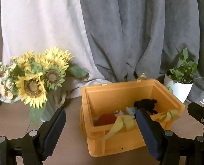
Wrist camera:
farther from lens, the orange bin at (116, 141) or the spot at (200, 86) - The spot at (200, 86).
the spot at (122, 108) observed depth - 45.9 centimeters.
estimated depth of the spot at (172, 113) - 26.4 centimeters.
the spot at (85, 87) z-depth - 39.1 centimeters.
